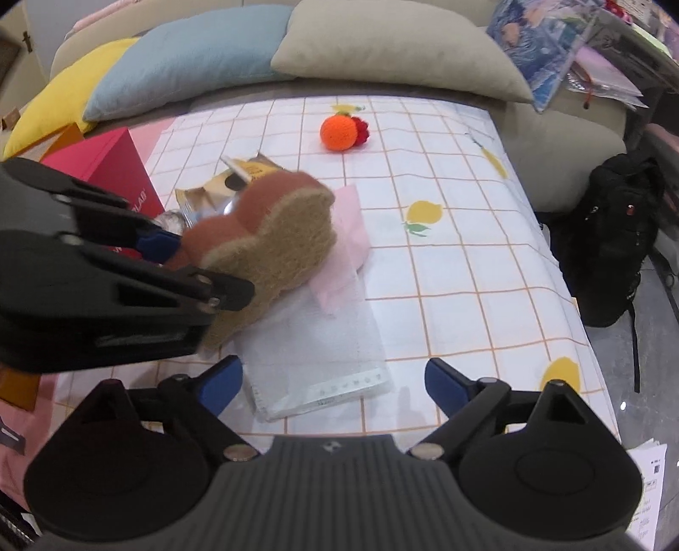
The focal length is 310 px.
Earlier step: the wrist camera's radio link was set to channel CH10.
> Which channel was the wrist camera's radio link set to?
The wrist camera's radio link was set to channel CH10.
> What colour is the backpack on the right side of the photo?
Black
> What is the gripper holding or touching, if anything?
A soft brown plush item
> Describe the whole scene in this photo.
A table covered with a white checked cloth with lemon prints stands in front of a sofa with several cushions. On the table are a clear plastic bag, a piece of pink material, a small round orange item and some packaging, with a red box at the left. Black gripper parts fill the foreground, with a soft brown plush item among them, and a black backpack sits to the right.
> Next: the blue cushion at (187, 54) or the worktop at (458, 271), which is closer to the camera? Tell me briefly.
The worktop, by the look of it.
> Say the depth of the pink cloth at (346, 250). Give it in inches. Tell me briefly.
10.1 inches from the camera.
